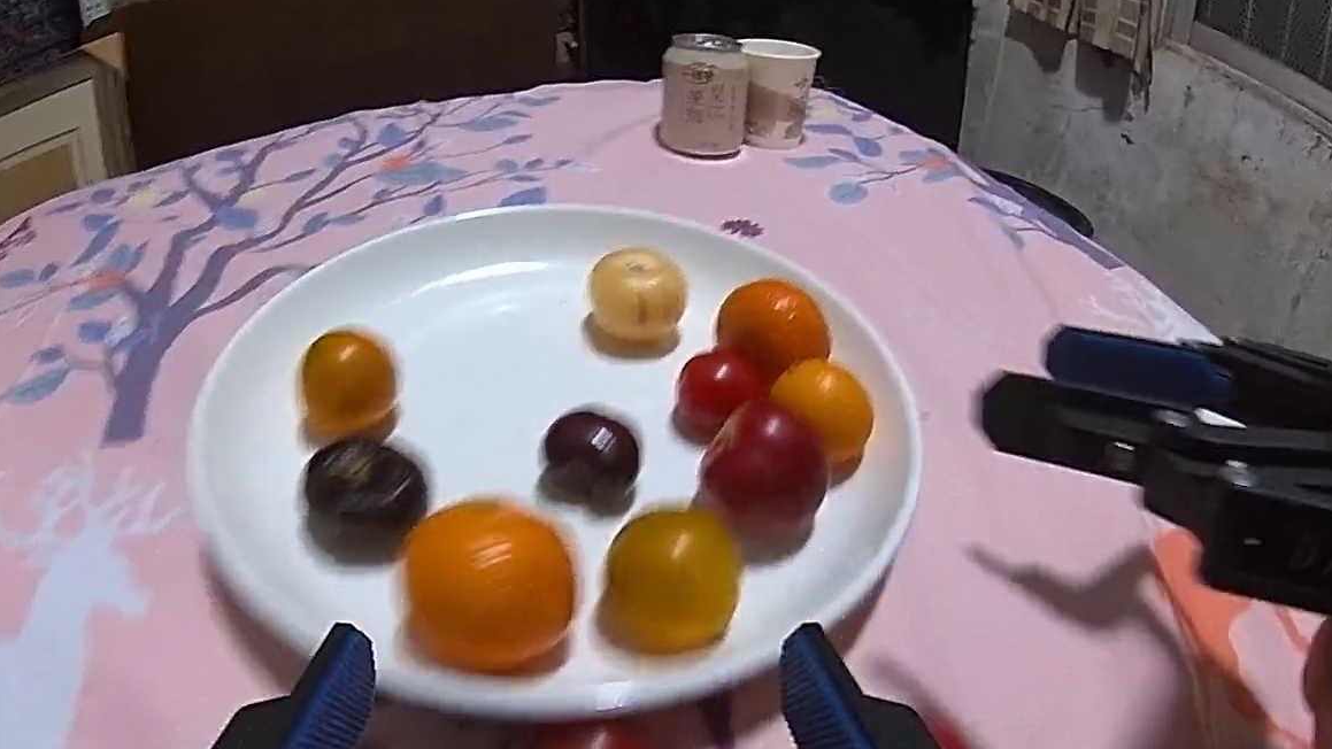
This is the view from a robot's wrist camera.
range to the yellow-orange fruit:
7.0 inches
range to the paper cup:
19.1 inches
range to the can:
18.2 inches
range to the white plate:
12.5 inches
range to the small orange:
8.8 inches
Euclidean distance the yellow-orange fruit near (x=671, y=581) to the small orange near (x=824, y=407):
3.4 inches
